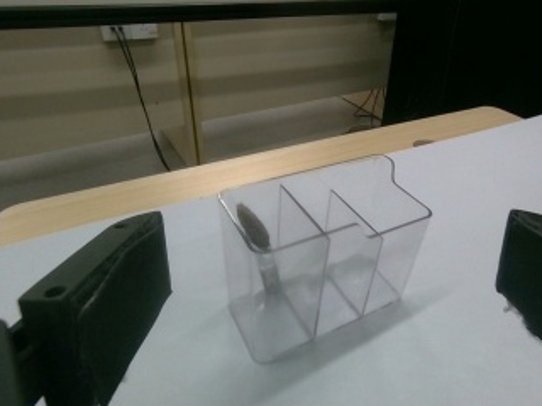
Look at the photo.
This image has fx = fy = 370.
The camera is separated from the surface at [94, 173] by 1.55 metres.
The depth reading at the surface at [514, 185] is 0.42 metres.
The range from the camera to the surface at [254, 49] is 1.48 metres.
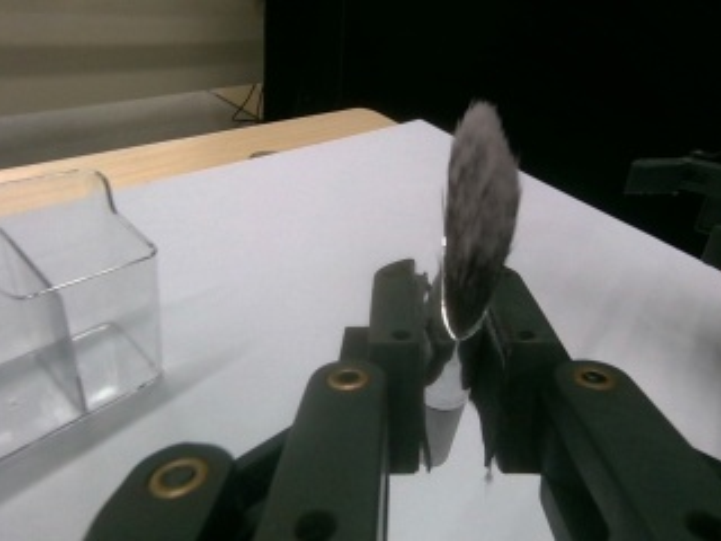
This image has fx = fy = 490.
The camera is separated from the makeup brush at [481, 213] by 0.06 metres.
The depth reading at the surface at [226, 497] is 0.06 metres.
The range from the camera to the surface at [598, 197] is 1.00 metres.
